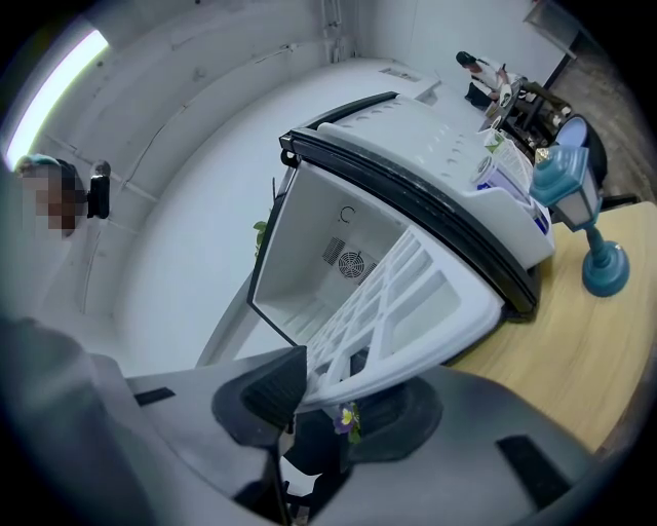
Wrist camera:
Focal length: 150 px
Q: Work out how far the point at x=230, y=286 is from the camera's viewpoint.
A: Approximately 78.9 cm
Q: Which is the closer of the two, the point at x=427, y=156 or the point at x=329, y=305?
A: The point at x=427, y=156
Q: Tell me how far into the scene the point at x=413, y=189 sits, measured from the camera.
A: Approximately 15.2 cm
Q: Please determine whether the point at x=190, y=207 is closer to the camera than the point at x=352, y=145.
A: No
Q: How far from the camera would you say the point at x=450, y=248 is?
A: Approximately 18.2 cm
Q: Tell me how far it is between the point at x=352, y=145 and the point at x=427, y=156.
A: Approximately 12.7 cm
